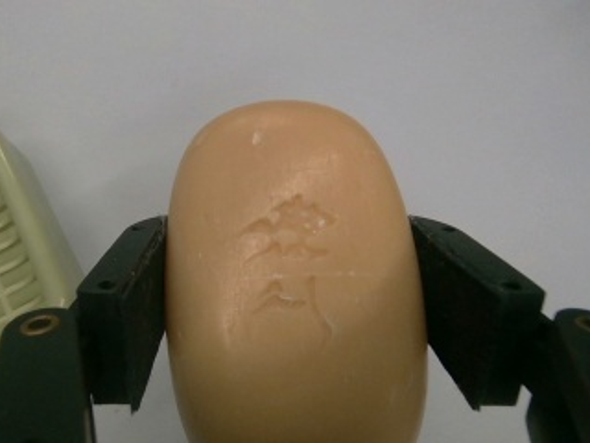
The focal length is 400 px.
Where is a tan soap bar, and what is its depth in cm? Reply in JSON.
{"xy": [295, 309], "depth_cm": 7.4}
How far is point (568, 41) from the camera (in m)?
0.243
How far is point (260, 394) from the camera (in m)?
0.071
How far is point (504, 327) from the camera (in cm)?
6.6
